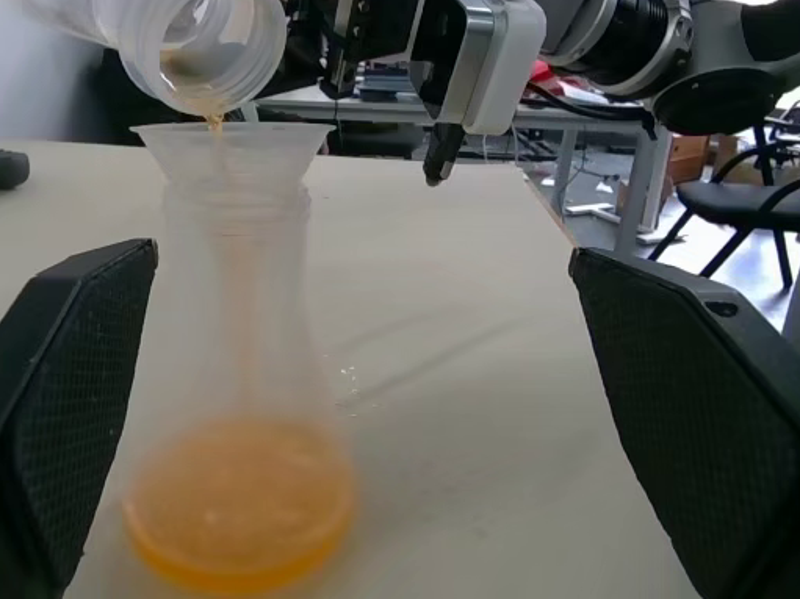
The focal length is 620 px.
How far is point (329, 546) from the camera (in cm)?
21.5
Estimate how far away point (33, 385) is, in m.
0.060
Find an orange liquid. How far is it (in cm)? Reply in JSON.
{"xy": [240, 509], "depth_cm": 22.8}
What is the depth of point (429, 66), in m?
0.212
